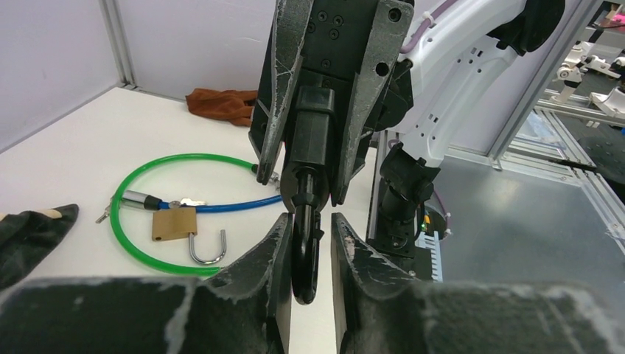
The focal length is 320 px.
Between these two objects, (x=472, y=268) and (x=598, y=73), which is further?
(x=598, y=73)

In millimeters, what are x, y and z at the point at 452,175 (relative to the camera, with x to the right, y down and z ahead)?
(315, -5, 739)

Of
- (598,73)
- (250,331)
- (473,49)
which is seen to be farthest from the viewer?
(598,73)

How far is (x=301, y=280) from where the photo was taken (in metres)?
0.121

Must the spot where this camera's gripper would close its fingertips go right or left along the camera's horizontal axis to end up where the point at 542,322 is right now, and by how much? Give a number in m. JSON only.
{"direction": "right", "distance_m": 0.024}

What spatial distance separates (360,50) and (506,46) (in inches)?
12.62

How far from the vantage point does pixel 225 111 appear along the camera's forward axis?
77.1 cm

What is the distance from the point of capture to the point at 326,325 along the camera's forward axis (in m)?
0.436

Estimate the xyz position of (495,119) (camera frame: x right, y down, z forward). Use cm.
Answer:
(43.4, -14.2, 77.1)

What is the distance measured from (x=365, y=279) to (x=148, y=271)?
481 mm

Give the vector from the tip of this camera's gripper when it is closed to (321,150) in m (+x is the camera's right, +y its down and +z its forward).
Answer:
(0.004, -0.031, -0.005)

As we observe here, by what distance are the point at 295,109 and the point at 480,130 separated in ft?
2.526

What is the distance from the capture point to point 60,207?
0.505m

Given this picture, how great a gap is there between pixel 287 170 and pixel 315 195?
18 mm

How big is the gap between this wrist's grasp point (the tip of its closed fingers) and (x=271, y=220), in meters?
0.429

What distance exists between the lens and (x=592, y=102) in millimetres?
1157

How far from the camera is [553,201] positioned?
721 mm

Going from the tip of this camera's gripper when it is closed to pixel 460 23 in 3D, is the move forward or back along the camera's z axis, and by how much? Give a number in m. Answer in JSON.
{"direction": "forward", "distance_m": 0.195}

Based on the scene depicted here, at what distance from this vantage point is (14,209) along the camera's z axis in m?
0.508

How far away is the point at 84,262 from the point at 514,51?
2.183 ft

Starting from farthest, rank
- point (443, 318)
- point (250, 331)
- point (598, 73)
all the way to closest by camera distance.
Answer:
1. point (598, 73)
2. point (250, 331)
3. point (443, 318)

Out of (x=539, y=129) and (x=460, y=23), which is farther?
(x=539, y=129)

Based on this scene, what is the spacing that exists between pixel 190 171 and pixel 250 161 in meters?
0.121

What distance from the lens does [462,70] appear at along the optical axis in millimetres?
443

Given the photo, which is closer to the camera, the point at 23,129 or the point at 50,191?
the point at 50,191

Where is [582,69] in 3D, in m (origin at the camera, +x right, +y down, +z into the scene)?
(0.914, -0.374, 1.087)

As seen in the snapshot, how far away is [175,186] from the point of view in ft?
1.947
